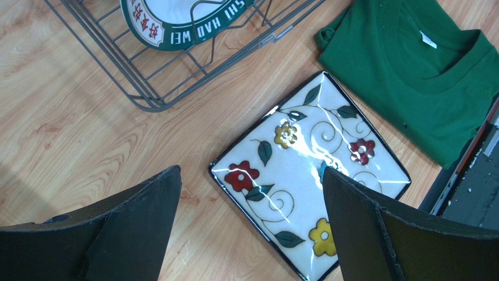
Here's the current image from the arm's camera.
the dish rack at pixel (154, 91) sideways correction - left: 12.4 cm
lateral gap from the gripper to the square white flower-patterned plate at pixel (314, 134) - right: 8.3 cm
the dish rack ahead of fingertips along the gripper's axis - 17.2 cm
axial distance tip to the square white flower-patterned plate at pixel (314, 134) - 15.1 cm
